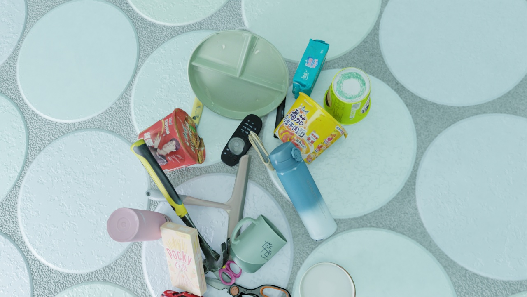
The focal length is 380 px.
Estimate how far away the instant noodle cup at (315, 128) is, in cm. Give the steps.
Edges: (299, 93), (347, 135)
Real size parallel to the image plane: about 14.2 cm
Size in the image = sqrt((347 - 299)^2 + (135 - 93)^2) = 64 px
Depth = focal length * real size / size in the image = 380 * 14.2 / 64 = 84.3 cm
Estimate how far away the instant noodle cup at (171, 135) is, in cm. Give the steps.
Edges: (169, 114), (202, 163)
Real size parallel to the image plane: about 13.6 cm
Size in the image = sqrt((202 - 169)^2 + (163 - 114)^2) = 59 px
Depth = focal length * real size / size in the image = 380 * 13.6 / 59 = 87.6 cm
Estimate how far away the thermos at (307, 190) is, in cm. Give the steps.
Edges: (279, 145), (326, 238)
Real size parallel to the image plane: about 21.7 cm
Size in the image = sqrt((326 - 279)^2 + (238 - 145)^2) = 104 px
Depth = focal length * real size / size in the image = 380 * 21.7 / 104 = 79.3 cm
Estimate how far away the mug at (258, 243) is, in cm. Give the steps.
Edges: (233, 260), (272, 223)
Real size parallel to the image plane: about 11.6 cm
Size in the image = sqrt((272 - 233)^2 + (260 - 223)^2) = 54 px
Depth = focal length * real size / size in the image = 380 * 11.6 / 54 = 81.6 cm
